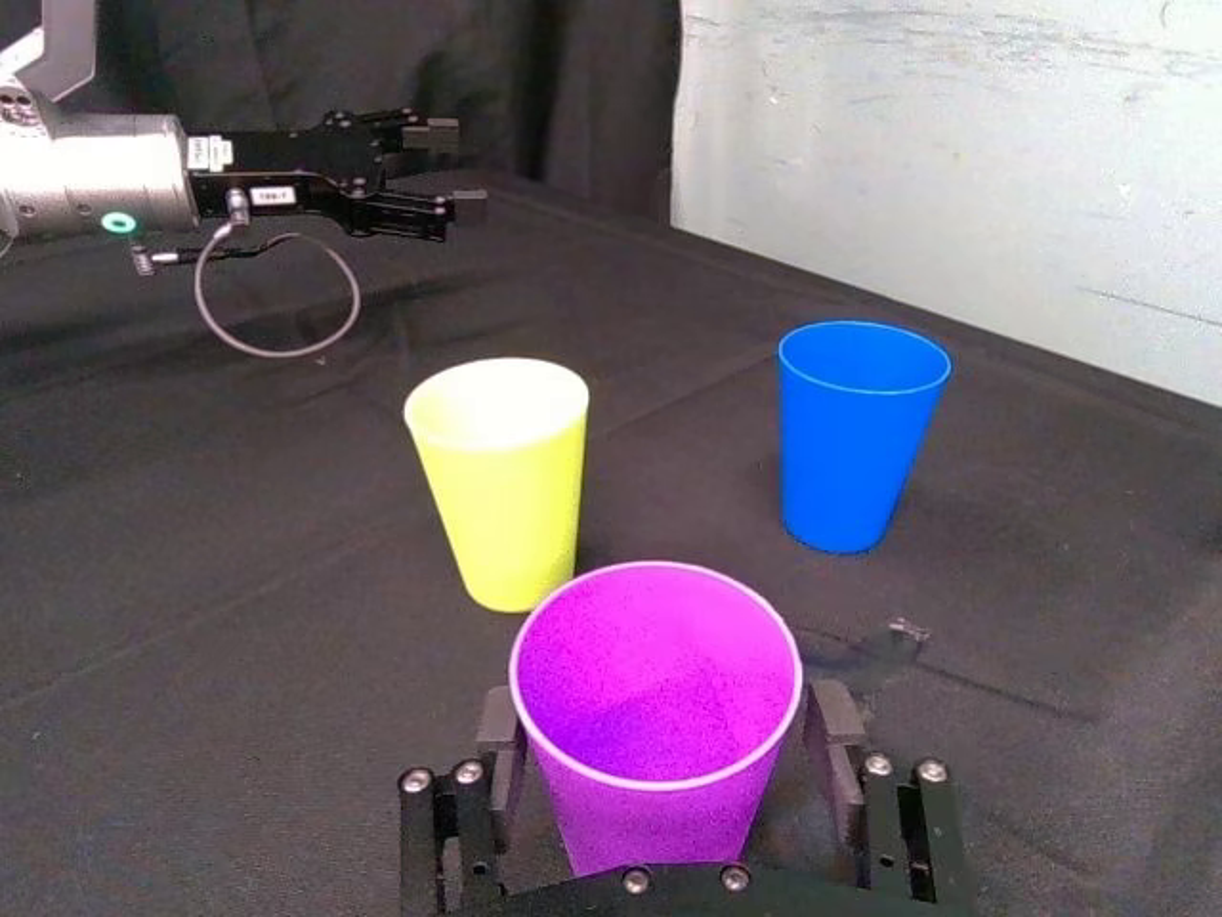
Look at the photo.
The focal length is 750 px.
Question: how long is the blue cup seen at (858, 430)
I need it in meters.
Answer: approximately 0.10 m

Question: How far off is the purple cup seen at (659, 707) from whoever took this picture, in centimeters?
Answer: approximately 21 cm

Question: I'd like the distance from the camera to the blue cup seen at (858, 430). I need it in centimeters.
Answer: approximately 27 cm

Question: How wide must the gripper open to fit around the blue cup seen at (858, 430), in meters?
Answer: approximately 0.05 m

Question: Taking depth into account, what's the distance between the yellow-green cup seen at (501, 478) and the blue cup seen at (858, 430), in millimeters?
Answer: approximately 129 mm

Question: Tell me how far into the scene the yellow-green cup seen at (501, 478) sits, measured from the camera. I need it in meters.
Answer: approximately 0.24 m

